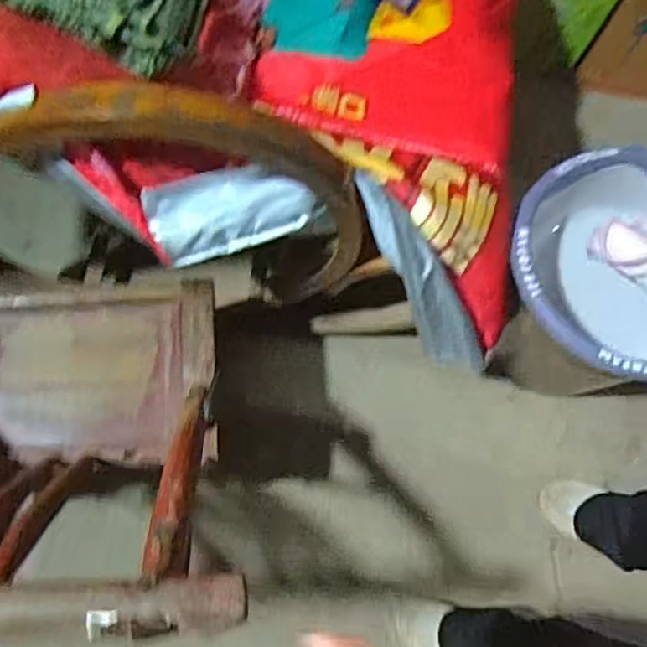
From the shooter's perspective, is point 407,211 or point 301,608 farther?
point 301,608

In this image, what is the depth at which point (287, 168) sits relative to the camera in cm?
65.0

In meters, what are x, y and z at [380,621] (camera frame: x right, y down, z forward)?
(0.092, 0.479, 0.959)

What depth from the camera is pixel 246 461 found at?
3.514ft

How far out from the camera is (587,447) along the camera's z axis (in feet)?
3.746

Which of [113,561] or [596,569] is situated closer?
[596,569]

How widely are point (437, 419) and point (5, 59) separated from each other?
90.2 cm

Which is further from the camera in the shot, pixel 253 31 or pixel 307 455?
pixel 307 455

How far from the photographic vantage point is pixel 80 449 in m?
0.770

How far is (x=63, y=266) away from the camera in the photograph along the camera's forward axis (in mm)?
1125

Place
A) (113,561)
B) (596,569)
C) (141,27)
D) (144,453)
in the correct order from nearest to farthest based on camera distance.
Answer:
1. (141,27)
2. (144,453)
3. (596,569)
4. (113,561)

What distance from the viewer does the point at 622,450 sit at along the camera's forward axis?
112.9cm

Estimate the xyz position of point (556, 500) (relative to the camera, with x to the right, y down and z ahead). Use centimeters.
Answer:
(38.0, 29.2, 100.4)

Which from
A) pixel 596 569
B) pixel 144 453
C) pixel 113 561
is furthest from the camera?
pixel 113 561

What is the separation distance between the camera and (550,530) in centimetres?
102.4

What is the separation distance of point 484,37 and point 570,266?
37.2cm

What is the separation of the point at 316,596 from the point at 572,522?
1.397ft

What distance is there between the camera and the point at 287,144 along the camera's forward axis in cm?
61.7

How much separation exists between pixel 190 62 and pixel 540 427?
2.864 feet

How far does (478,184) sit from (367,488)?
1.790ft

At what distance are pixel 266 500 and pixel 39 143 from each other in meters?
0.655

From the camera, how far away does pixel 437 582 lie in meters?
0.985

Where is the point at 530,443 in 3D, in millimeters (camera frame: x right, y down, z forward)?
(389, 228, 1156)
